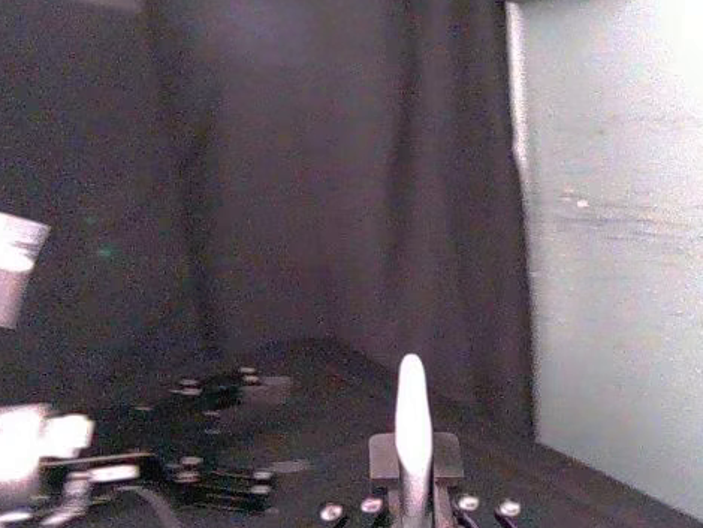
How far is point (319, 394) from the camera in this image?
0.701m

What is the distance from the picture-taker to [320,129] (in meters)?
0.823

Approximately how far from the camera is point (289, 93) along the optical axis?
31.46 inches

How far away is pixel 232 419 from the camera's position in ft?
2.141

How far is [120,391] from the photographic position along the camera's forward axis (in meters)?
0.779

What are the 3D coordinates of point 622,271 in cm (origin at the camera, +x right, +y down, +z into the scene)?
(35.7, 1.0, 76.2)

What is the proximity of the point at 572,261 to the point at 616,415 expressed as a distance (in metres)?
0.221

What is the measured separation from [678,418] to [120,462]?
2.200 feet

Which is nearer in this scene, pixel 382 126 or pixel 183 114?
pixel 183 114

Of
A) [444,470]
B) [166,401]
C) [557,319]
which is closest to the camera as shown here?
[444,470]

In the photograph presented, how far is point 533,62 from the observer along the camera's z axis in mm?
818

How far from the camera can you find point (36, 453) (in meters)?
0.343

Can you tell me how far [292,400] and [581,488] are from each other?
1.088 ft

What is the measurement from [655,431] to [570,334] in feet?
0.547

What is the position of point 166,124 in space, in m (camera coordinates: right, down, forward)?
(-0.237, -0.179, 0.755)

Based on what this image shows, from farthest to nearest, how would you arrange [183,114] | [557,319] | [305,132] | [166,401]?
[557,319] → [305,132] → [183,114] → [166,401]

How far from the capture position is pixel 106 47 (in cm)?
70.6

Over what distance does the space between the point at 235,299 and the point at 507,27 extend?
0.551 m

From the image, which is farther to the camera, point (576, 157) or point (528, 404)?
point (528, 404)

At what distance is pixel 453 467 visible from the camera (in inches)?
5.71

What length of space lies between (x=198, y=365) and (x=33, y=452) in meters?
0.488

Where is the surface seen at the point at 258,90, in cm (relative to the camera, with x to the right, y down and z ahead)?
(-12.5, -23.4, 78.6)
